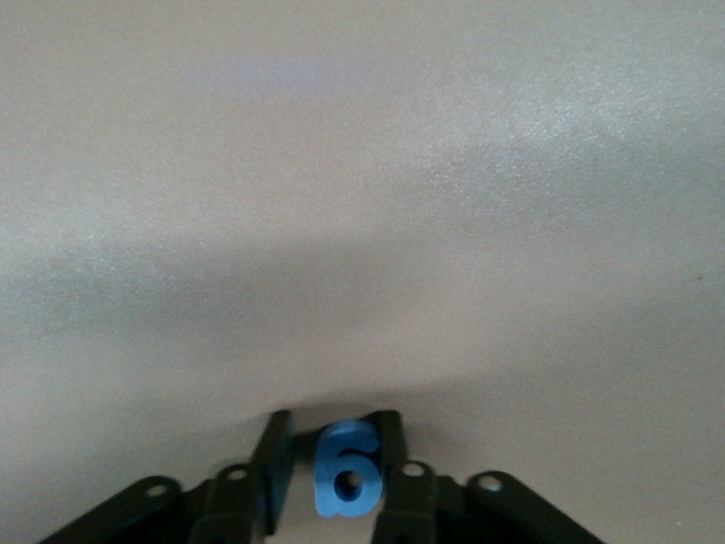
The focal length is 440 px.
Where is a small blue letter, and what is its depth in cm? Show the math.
Position in the image: (347, 466)
Edges: (345, 421), (350, 517)
Apparent size = sqrt((350 - 345)^2 + (517 - 421)^2) = 96 px
Actual size: about 3.4 cm
Distance = focal length * actual size / apparent size = 440 * 3.4 / 96 = 15.6 cm
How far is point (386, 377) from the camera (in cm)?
15.5
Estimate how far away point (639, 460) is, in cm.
15.8
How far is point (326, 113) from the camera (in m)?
0.144
